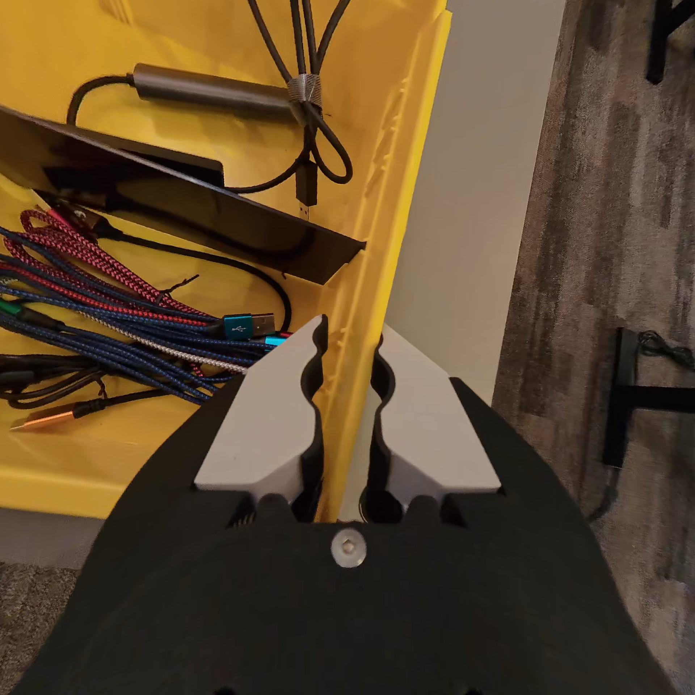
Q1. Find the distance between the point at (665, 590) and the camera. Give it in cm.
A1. 119.4

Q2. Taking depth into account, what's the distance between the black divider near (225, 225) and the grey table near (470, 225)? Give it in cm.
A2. 20.1

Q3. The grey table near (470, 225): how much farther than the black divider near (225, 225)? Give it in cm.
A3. 10.2

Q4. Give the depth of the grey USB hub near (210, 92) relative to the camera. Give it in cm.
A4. 18.1

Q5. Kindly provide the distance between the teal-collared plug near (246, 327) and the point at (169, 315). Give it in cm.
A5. 4.3

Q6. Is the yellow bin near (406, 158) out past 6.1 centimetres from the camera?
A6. Yes

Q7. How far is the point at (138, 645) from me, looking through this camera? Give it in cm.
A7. 3.9

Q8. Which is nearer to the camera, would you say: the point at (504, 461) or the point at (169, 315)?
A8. point at (504, 461)

